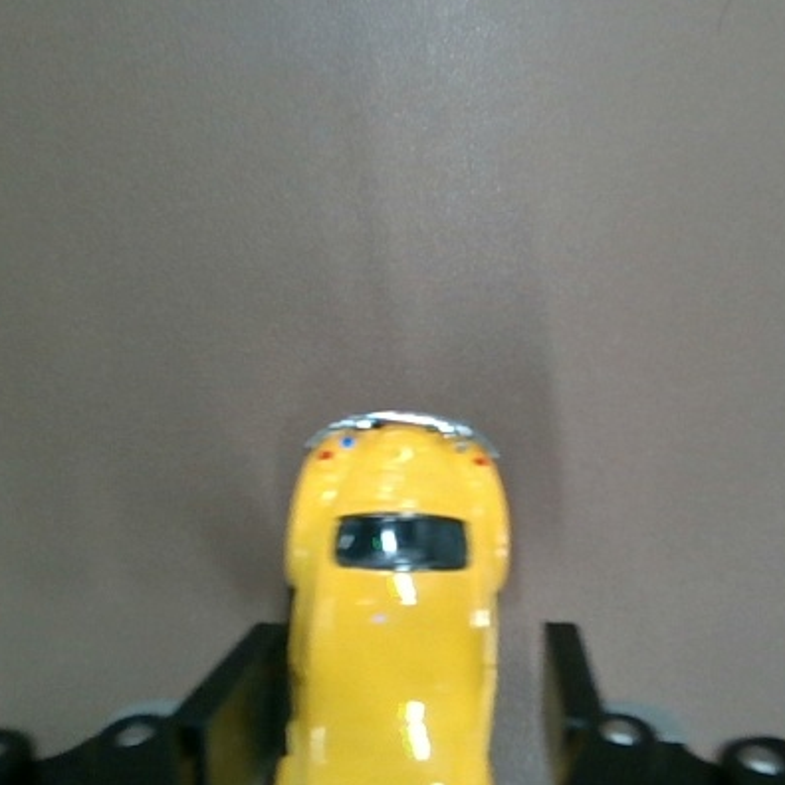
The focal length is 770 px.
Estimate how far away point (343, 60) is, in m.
0.17
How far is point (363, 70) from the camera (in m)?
0.17
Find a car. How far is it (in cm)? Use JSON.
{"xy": [395, 639], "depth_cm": 14.0}
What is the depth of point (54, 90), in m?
0.17
